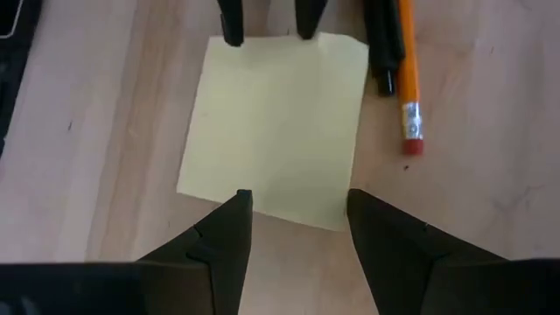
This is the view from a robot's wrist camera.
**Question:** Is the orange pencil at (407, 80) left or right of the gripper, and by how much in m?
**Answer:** 0.039 right

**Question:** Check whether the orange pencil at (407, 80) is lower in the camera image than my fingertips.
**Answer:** no

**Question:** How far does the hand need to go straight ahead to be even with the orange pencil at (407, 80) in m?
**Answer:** 0.018

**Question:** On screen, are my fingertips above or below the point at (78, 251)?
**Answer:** above

